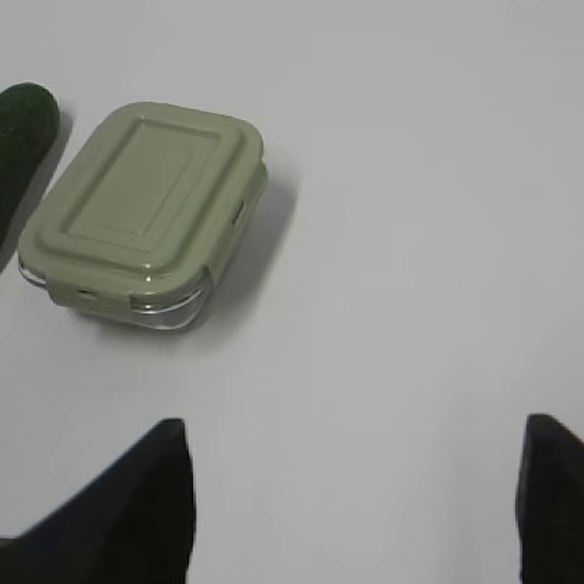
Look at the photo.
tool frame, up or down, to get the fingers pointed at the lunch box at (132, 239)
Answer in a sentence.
It's down in the gripper's frame.
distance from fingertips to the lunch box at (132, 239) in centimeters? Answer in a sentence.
The lunch box is 26.1 cm away.
